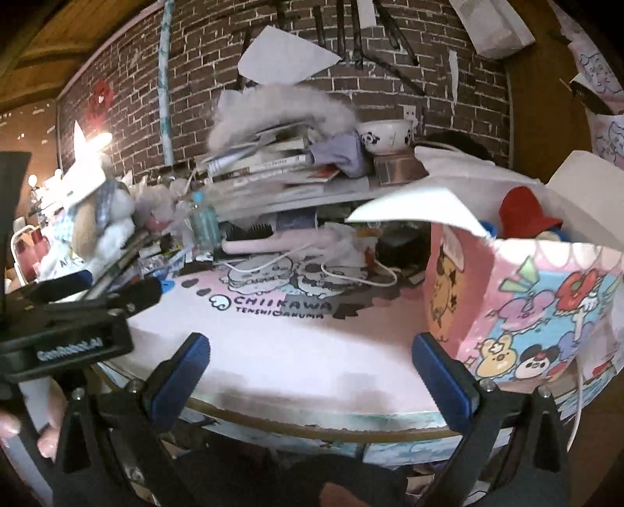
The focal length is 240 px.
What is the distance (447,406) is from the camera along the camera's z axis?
6.9 centimetres

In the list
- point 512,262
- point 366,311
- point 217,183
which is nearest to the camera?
point 512,262

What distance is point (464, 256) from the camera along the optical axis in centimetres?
12.9

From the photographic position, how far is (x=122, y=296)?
10.3 centimetres

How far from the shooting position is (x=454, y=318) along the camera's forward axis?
150 mm

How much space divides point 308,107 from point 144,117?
0.755m

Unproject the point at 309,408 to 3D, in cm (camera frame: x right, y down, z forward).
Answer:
(-0.2, 11.2, 16.2)

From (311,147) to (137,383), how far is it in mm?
439

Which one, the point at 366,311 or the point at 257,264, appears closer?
the point at 366,311

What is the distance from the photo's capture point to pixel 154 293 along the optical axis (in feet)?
0.435

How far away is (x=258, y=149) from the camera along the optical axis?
1.430 feet

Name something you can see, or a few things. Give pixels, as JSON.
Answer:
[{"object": "container", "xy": [546, 304]}]

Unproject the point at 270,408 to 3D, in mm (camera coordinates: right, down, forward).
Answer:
(-33, 114, 163)

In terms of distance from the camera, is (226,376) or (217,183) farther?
(217,183)

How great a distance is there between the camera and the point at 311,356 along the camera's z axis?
0.208m

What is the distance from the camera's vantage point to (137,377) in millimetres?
180

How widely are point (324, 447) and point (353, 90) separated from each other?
31.67 inches

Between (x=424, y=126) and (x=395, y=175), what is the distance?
389 millimetres
